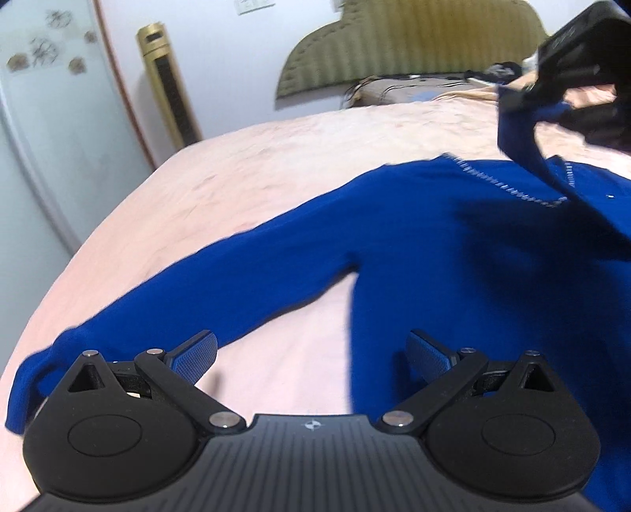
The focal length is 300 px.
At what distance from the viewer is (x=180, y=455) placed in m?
0.046

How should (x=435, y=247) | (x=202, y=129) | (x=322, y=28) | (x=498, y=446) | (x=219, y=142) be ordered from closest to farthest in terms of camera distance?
1. (x=498, y=446)
2. (x=435, y=247)
3. (x=219, y=142)
4. (x=322, y=28)
5. (x=202, y=129)

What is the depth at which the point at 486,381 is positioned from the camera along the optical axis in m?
0.085

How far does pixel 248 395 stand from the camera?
160 mm

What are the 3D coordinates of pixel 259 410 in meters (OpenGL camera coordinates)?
(-0.031, -0.083, -0.151)

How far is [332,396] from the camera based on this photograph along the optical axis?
0.498 ft

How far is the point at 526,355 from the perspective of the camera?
0.081 meters

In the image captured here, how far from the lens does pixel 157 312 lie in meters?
0.214

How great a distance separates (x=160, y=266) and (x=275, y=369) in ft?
0.602

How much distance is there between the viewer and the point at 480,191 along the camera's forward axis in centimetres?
26.2

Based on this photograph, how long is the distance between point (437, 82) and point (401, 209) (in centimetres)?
110.9

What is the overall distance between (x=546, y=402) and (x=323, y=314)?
154 millimetres

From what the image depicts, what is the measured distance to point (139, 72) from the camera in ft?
2.925

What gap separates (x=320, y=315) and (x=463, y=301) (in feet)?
0.314

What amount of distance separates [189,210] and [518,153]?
0.370 m

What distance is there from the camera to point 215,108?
114.4 centimetres

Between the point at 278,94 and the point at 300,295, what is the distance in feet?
4.010

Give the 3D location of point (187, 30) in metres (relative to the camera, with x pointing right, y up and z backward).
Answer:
(-0.546, 1.009, -0.891)

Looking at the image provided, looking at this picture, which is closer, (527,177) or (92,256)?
(527,177)

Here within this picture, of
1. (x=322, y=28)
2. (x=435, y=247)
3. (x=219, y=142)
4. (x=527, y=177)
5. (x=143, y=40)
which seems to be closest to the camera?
(x=435, y=247)

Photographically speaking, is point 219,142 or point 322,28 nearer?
point 219,142

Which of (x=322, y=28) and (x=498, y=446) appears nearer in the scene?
(x=498, y=446)

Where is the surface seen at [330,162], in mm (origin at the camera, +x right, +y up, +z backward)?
(22, 140, -391)
